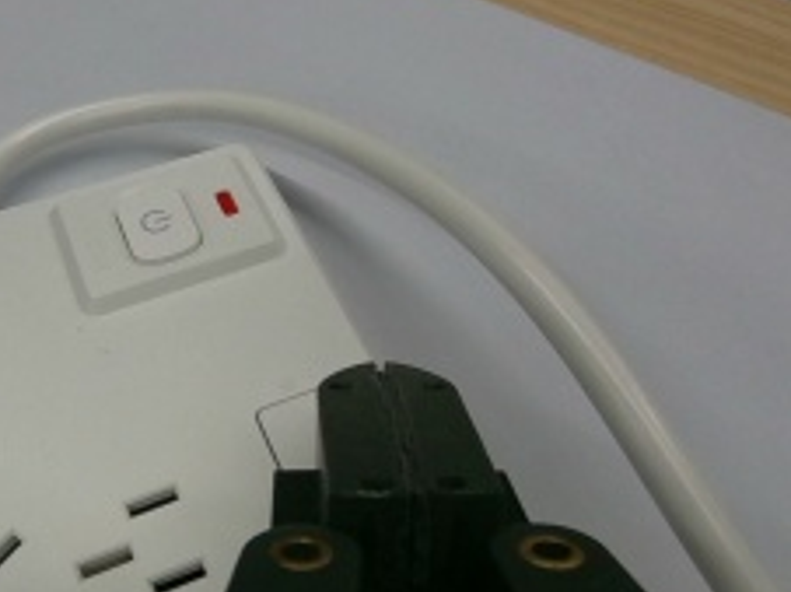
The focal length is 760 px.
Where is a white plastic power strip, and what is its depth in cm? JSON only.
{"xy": [89, 341], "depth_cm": 12.9}
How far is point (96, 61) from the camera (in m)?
0.210
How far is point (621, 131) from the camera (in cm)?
19.7
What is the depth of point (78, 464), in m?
0.117
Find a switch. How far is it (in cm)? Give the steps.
Location: (162, 236)
Edge pixels: (124, 237), (184, 208)
Span in pixels = sqrt((184 - 124)^2 + (237 - 208)^2) = 67 px
Actual span ≈ 1.2 cm
Distance from the camera = focal length * actual span / span in pixels = 760 * 1.2 / 67 = 13.6 cm
